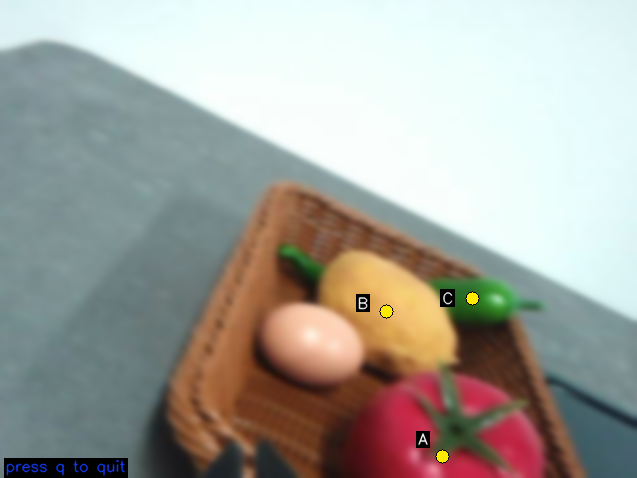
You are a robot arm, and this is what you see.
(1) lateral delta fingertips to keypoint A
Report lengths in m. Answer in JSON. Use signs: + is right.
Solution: {"right_m": 0.075}
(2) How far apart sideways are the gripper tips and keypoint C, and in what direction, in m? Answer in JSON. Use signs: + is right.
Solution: {"right_m": 0.148}
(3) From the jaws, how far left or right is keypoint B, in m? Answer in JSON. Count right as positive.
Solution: {"right_m": 0.079}
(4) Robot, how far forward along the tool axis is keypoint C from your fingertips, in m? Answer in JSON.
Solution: {"result_m": 0.272}
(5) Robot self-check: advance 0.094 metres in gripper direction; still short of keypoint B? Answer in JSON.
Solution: {"result": true}
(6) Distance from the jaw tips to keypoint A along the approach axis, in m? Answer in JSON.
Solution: {"result_m": 0.095}
